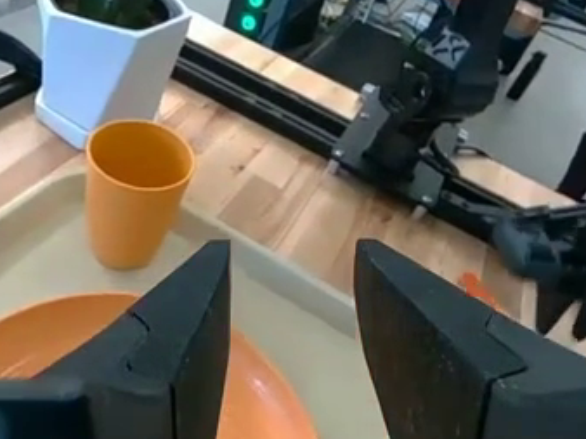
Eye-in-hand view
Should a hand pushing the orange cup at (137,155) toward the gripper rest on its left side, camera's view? yes
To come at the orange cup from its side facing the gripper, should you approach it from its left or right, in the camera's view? right
